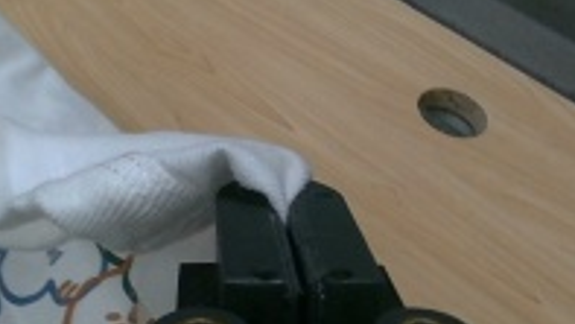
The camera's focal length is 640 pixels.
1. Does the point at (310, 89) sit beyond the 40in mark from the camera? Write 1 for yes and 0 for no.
0
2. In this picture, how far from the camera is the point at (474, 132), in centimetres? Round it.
45
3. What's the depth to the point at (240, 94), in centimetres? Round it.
43
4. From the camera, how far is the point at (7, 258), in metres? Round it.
0.30
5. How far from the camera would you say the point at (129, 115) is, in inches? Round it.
16
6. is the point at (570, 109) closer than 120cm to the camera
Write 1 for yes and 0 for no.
1
